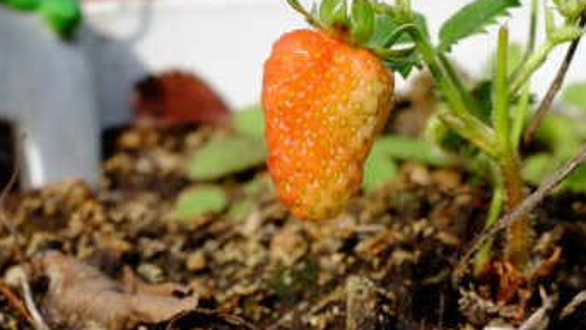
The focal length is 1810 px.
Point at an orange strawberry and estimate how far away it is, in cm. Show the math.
Pixel: (322, 118)
Edges: (313, 218), (328, 33)
Apparent span = √((328 − 313)² + (218 − 33)²) = 186 px
True span ≈ 3.8 cm
Depth = focal length × true span ÷ apparent span = 1810 × 3.8 ÷ 186 = 37.0 cm
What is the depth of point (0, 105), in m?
0.51
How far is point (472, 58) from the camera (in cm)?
55.1
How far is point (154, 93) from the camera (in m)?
0.56
